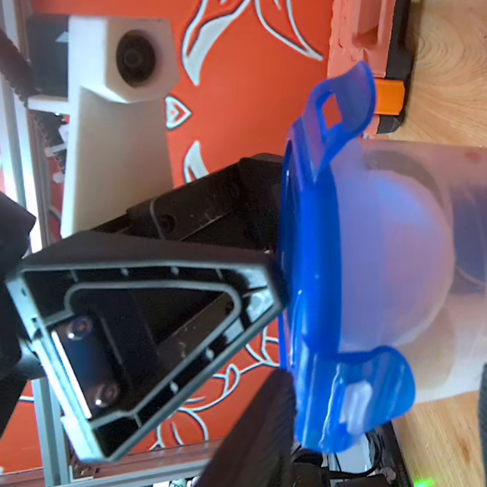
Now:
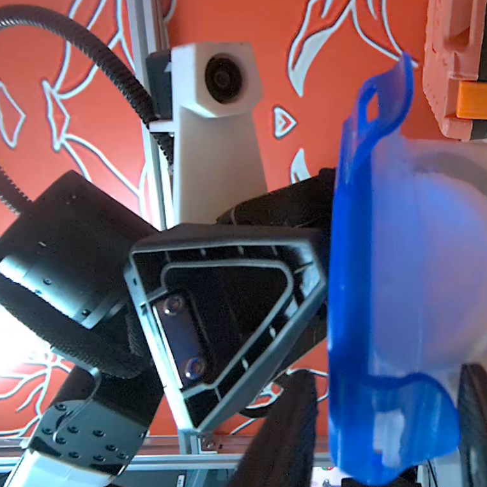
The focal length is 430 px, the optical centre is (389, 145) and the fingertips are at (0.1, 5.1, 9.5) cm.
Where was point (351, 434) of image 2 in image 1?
[318, 408]
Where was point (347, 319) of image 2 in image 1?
[319, 304]
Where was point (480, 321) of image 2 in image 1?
[430, 298]
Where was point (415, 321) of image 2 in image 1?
[377, 302]
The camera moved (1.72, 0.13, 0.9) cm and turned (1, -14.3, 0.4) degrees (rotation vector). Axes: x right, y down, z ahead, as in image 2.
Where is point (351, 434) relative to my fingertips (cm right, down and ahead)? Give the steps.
Same point in image 1: (318, 408)
Lens distortion: small
With the camera's turn undone = (318, 408) rotated by (-1, 14.3, -0.4) degrees = (428, 416)
Shift in x = 428 - 351 = 77 px
Pixels from centre = 428 - 389 = 39 px
Depth = (focal length * move right - pixels from centre * move ahead) / shift = (430 * 1.72 - 39 * 0.9) / 77 = (739.6 - 35.1) / 77 = 704.5 / 77 = 9.1 cm
Right of the camera ~ -0.8 cm
Down from the camera ~ 5.7 cm
From the fingertips = (right, down, depth) - fingertips = (-0.8, 5.7, 9.1) - (0.1, 5.1, 9.5) = (-0.9, 0.6, -0.4) cm
Between the fingers? yes
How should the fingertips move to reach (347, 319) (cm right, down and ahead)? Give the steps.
Same point in image 1: (319, 304)
Lens distortion: small
With the camera's turn undone = (319, 304) rotated by (-1, 14.3, -0.4) degrees = (428, 311)
Shift in x = 428 - 347 = 81 px
Pixels from centre = 428 - 389 = 39 px
Depth = (focal length * move right - pixels from centre * move ahead) / shift = (430 * 1.72 - 39 * 0.9) / 81 = (739.6 - 35.1) / 81 = 704.5 / 81 = 8.7 cm
Right of the camera ~ -0.8 cm
Down from the camera ~ 3.3 cm
From the fingertips = (right, down, depth) - fingertips = (-0.8, 3.3, 8.7) - (0.1, 5.1, 9.5) = (-0.9, -1.8, -0.8) cm
Between the fingers? no
